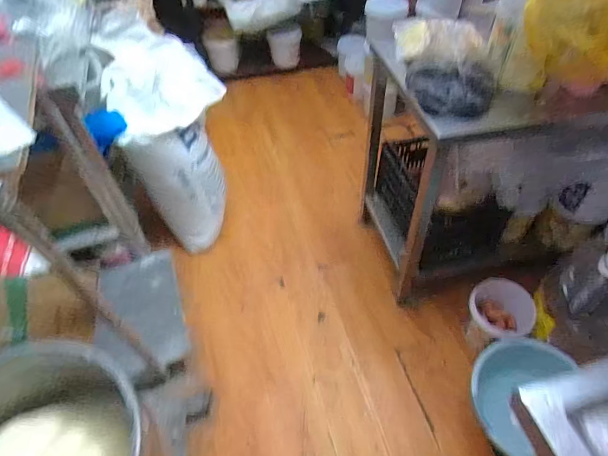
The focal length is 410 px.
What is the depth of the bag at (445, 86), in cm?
100.3
